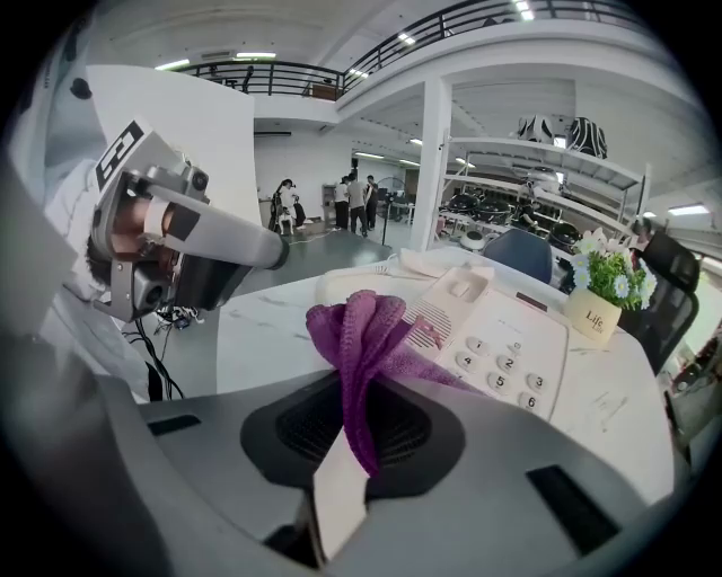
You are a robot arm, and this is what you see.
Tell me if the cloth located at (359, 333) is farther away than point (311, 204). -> No
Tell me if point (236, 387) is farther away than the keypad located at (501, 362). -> Yes
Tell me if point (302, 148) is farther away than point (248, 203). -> Yes
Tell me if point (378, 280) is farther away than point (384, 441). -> Yes
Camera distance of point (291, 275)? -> Roughly 200.4 centimetres from the viewpoint.
